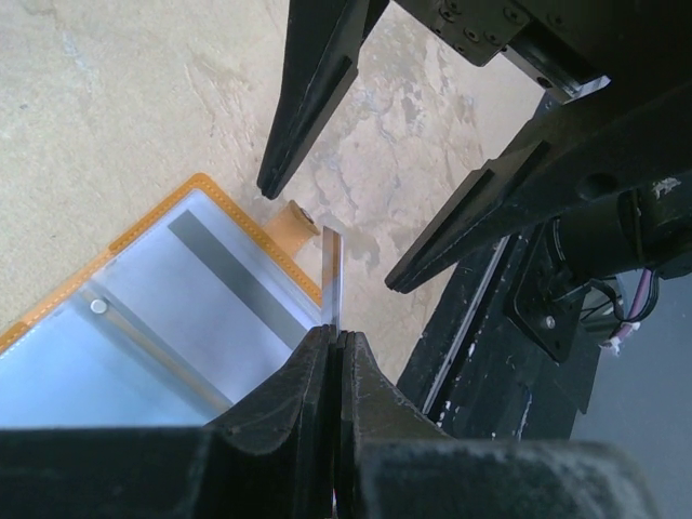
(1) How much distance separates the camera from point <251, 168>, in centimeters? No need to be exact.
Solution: 25 cm or so.
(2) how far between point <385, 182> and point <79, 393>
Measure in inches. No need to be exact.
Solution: They're about 8 in apart.
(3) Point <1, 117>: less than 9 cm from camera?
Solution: No.
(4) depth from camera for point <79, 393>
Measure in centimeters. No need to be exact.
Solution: Estimated at 18 cm.
